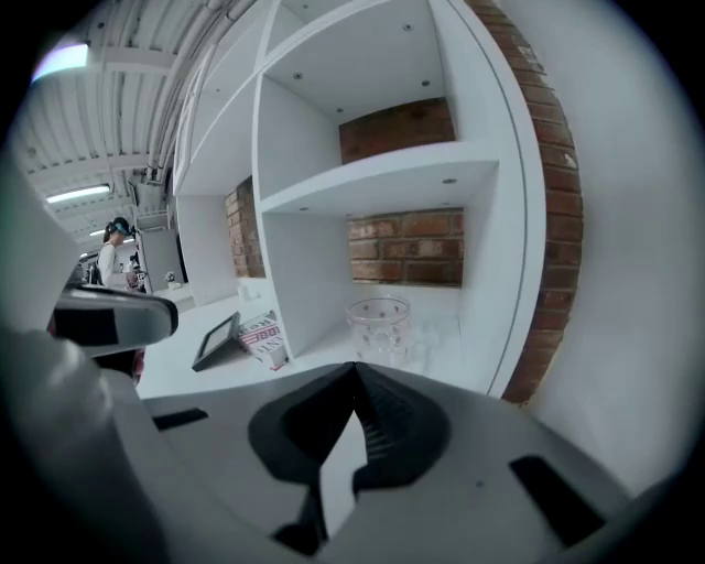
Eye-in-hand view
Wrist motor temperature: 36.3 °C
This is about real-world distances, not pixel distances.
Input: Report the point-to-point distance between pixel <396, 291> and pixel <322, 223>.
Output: 23 centimetres.
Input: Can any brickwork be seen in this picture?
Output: Yes, it can
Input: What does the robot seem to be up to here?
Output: It seems to be reaching toward a white shelving unit, perhaps to pick up or put away an item.
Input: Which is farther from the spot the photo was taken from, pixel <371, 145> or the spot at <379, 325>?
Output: Pixel <371, 145>.
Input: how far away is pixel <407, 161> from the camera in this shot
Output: 11 centimetres.
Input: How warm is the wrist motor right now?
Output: 36.3 °C
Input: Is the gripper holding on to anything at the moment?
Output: No, it looks empty
